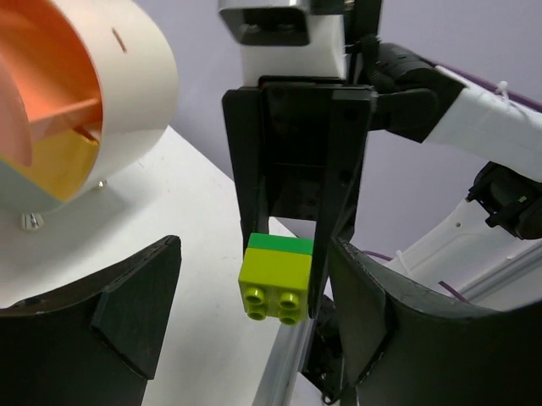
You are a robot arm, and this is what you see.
Operator: What's the distance to the spot at pixel <135, 190> from the camera position (meters)? Just the number.
Robot: 0.554
Operator: Depth of the spot at pixel <414, 20> minus depth of the spot at pixel <91, 182> (meters)? Just the number.
Robot: 0.259
Operator: Which of the two, the spot at pixel <30, 85> or the spot at pixel <168, 100>, is further from the camera?
Robot: spot at pixel <168, 100>
